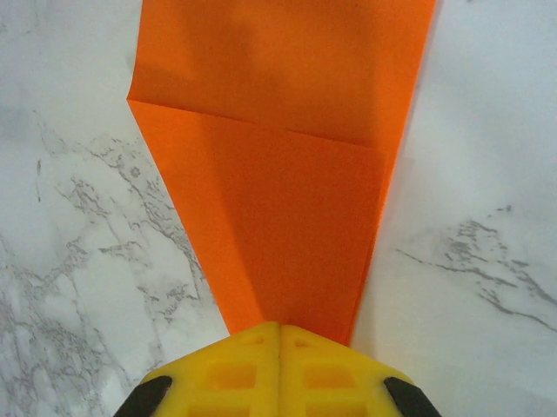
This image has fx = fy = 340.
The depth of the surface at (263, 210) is 9.6 centimeters.
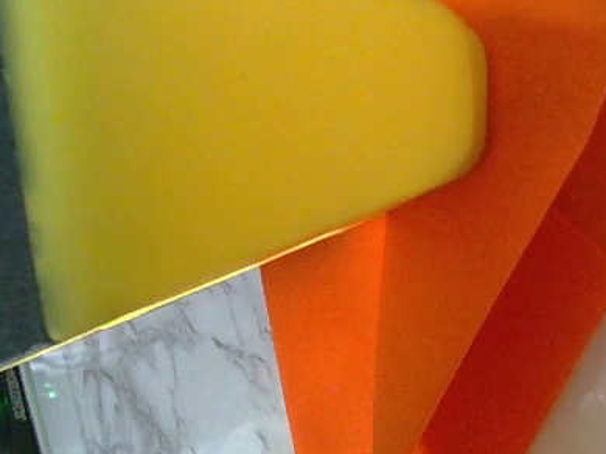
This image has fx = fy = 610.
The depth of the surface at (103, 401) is 24.1 centimeters.
